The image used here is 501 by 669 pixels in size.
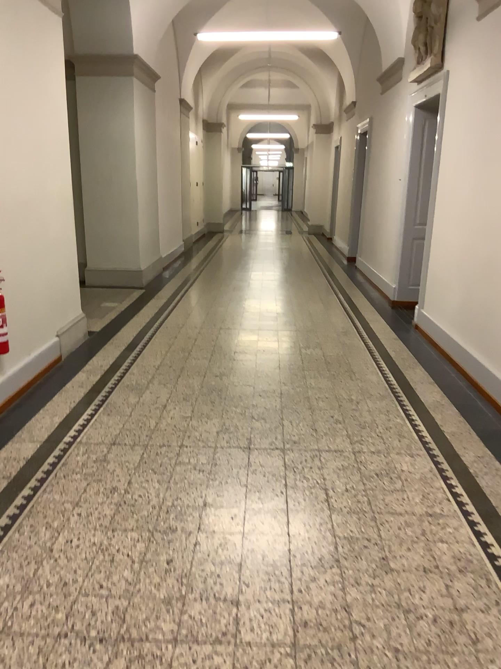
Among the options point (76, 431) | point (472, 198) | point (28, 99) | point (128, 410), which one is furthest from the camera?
point (472, 198)

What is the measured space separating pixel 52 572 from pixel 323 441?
1.68 meters

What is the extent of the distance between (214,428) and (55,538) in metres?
1.27

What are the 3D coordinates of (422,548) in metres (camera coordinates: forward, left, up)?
(2.36, -0.73, -0.94)

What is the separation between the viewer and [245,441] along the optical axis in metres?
3.29

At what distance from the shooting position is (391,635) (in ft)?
6.25

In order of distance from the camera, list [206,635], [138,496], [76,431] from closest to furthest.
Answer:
[206,635] < [138,496] < [76,431]

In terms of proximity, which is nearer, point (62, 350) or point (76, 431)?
point (76, 431)

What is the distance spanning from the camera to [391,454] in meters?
3.16

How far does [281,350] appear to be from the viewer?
195 inches

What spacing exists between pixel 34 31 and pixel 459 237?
12.3 feet

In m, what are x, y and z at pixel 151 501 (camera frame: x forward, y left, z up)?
(2.66, 0.47, -0.83)

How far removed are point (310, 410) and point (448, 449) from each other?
0.93 m

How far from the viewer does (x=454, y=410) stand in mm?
3807

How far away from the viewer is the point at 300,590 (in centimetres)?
211

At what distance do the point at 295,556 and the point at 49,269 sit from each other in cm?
312

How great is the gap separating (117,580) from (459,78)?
14.9ft

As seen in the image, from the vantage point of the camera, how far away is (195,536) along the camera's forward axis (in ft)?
7.93

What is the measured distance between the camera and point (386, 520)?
8.38ft

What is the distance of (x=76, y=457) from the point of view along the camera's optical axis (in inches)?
120

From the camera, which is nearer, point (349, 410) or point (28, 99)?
point (349, 410)

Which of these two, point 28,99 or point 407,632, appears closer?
point 407,632

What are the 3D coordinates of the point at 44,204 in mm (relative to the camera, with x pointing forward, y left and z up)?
(4297, 1585, 951)
